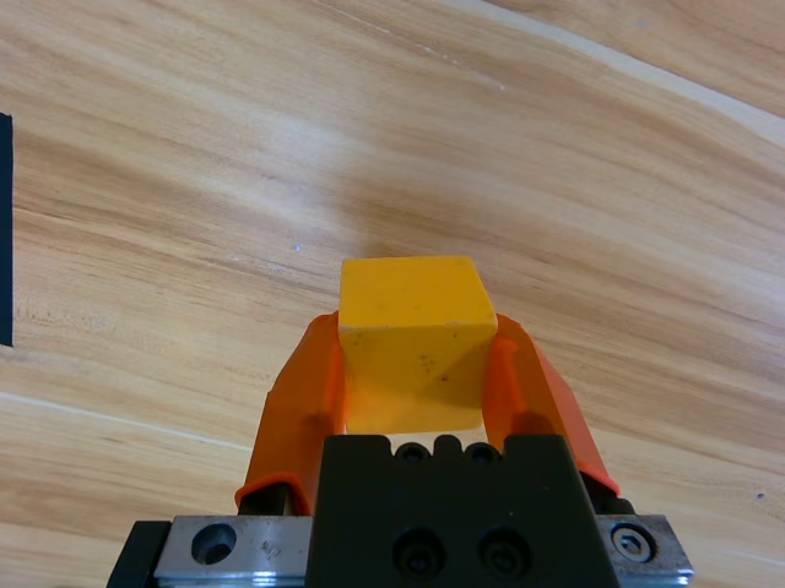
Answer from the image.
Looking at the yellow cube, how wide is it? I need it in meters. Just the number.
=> 0.039
